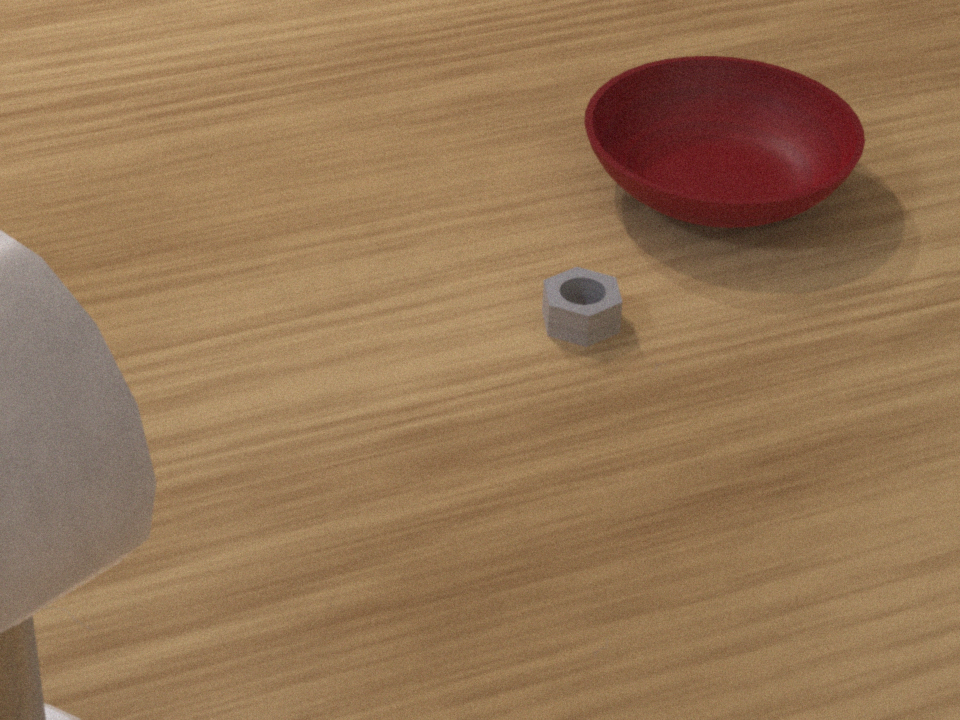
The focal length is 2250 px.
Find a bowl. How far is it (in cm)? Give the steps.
Position in the image: (723, 139)
Endpoints: (587, 133), (862, 151)
Size in the image = √((862 − 587)² + (151 − 133)²) = 276 px
Real size ≈ 10.2 cm
Distance = focal length × real size ÷ size in the image = 2250 × 10.2 ÷ 276 = 83.2 cm
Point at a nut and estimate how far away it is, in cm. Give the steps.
Position in the image: (581, 306)
Endpoints: (542, 307), (621, 307)
Size in the image = 621 − 542 = 79 px
Real size ≈ 2.7 cm
Distance = focal length × real size ÷ size in the image = 2250 × 2.7 ÷ 79 = 76.9 cm
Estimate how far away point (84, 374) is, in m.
0.472
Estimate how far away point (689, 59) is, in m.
0.887
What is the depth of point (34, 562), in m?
0.471
